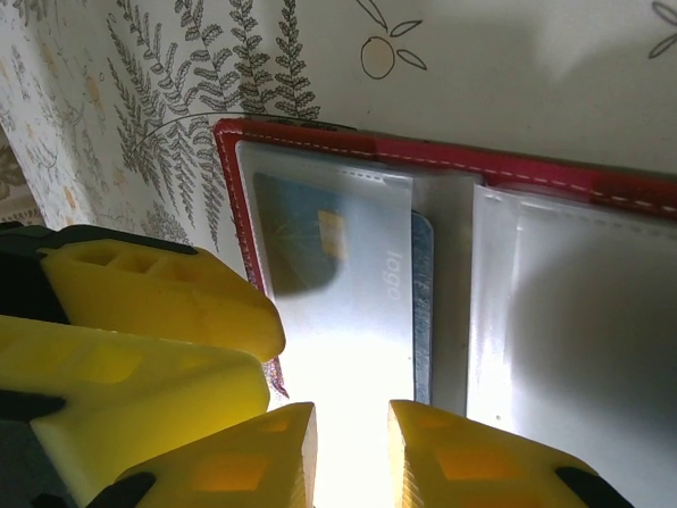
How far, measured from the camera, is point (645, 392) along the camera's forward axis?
71 mm

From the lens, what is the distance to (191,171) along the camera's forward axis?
0.549 feet

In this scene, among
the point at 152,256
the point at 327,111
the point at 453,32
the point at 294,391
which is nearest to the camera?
the point at 453,32

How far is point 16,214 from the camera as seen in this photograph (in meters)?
0.54

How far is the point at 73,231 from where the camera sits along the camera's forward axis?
0.429 feet

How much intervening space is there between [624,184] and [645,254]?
0.01 meters

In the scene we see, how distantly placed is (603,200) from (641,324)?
0.067 ft

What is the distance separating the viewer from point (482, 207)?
78 millimetres

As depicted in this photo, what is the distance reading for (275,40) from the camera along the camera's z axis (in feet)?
0.34

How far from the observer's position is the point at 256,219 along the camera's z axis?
0.417 feet

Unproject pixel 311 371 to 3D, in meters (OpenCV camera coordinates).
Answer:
(-0.009, 0.038, 0.143)

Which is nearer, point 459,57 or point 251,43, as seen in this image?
point 459,57

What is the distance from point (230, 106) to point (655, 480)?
0.13 meters

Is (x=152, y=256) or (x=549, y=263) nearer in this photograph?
(x=549, y=263)

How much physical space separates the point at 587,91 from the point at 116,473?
0.10 meters

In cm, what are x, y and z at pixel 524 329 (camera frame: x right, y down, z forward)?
(3.4, 1.4, 8.1)

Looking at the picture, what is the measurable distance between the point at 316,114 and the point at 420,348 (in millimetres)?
60

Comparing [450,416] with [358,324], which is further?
[358,324]

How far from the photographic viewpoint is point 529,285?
3.03 inches

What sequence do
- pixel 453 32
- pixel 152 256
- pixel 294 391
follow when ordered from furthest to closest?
1. pixel 294 391
2. pixel 152 256
3. pixel 453 32

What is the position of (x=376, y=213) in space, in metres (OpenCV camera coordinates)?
(0.008, -0.008, 0.092)

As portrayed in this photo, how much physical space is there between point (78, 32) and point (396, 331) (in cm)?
19.5

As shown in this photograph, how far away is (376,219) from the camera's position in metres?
0.09
